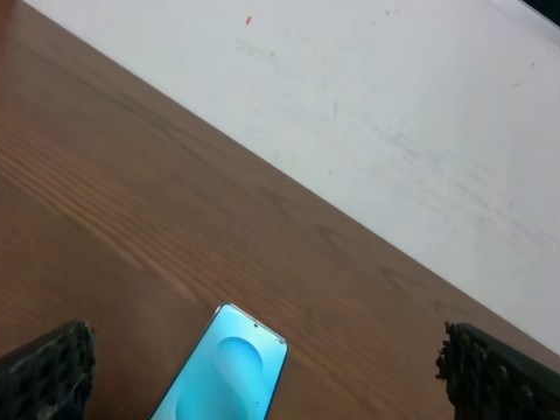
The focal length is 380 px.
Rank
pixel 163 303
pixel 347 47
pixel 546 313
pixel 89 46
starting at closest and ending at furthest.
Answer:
pixel 163 303, pixel 347 47, pixel 89 46, pixel 546 313

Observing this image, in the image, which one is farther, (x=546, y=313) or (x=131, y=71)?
(x=546, y=313)

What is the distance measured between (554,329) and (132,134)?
0.761 metres

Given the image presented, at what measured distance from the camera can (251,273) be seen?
1.272 feet

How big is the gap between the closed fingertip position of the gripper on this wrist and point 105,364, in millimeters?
191

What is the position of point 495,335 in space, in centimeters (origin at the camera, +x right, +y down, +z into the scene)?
(33.7, 19.7, 60.2)

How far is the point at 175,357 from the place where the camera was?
0.269 metres

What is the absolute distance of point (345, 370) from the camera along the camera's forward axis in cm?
35.5

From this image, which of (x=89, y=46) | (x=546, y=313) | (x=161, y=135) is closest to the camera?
(x=161, y=135)

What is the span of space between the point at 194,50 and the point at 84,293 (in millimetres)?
440

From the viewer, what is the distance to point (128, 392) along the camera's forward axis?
0.763ft

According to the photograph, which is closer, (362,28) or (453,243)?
(362,28)

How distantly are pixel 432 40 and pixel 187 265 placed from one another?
1.460ft

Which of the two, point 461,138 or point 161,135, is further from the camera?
point 461,138

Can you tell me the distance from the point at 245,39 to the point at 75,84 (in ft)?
0.813

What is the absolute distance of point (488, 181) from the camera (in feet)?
1.934

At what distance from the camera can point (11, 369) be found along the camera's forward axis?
67mm

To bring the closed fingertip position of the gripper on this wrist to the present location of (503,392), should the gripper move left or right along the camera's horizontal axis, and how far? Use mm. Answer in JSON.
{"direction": "right", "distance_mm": 49}

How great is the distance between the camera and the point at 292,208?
55.3 cm

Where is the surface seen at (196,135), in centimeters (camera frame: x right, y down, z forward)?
(-12.5, -11.1, 56.3)

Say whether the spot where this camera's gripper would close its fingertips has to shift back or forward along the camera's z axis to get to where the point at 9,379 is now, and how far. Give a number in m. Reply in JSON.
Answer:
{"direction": "back", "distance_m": 0.029}

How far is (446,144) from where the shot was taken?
22.70 inches

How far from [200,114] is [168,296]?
39.0cm

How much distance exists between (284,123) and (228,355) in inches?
15.98

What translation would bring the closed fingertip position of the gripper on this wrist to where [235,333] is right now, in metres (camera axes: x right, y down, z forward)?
(-0.033, 0.066, 0.213)

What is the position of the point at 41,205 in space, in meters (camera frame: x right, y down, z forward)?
(-0.198, -0.003, 0.304)

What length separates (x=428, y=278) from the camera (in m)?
0.633
